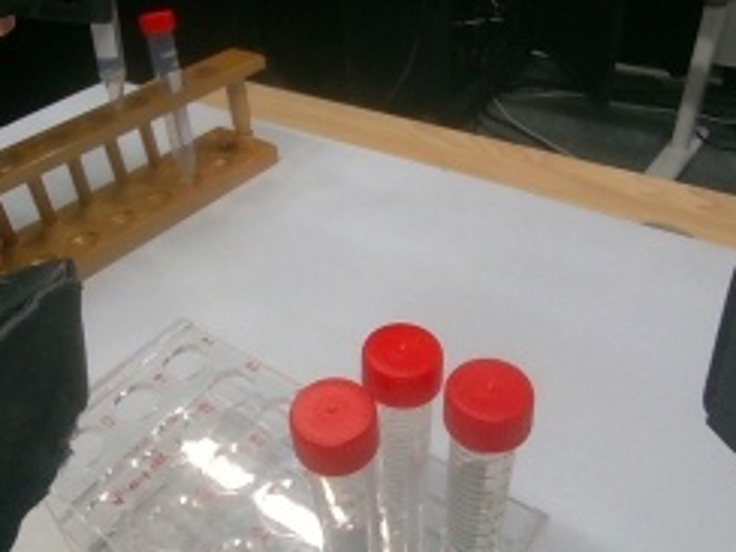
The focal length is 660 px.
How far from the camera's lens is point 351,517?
16.6 centimetres

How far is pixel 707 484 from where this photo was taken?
10.96 inches

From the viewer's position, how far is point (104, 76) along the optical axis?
38.5 cm

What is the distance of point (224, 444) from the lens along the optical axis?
0.710 ft

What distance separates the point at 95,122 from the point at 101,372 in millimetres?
154

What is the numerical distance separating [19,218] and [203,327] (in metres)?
0.202

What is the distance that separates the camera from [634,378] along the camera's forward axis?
0.324m

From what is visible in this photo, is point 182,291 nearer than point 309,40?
Yes

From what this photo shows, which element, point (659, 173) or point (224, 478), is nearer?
point (224, 478)

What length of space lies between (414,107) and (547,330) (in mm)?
1433

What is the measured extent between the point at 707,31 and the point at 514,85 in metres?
0.687

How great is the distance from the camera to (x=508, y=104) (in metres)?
2.015

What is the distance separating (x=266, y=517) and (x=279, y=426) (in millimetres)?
33

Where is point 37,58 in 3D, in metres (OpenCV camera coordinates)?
(-0.640, -0.421, 1.213)

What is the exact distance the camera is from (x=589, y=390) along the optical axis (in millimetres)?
320

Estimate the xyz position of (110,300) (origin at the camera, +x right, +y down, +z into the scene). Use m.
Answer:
(-0.155, 0.015, 0.386)

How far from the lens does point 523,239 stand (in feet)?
1.368

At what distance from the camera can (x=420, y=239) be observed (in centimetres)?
42.2

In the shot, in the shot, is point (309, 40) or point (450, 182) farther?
point (309, 40)

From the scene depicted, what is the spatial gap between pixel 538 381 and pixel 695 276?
12.8 centimetres

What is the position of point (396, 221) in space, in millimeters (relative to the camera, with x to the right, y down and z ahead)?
(18, -36, 439)

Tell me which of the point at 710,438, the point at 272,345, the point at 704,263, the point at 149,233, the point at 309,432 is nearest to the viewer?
the point at 309,432

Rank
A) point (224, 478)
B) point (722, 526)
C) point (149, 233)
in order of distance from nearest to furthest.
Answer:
point (224, 478) → point (722, 526) → point (149, 233)
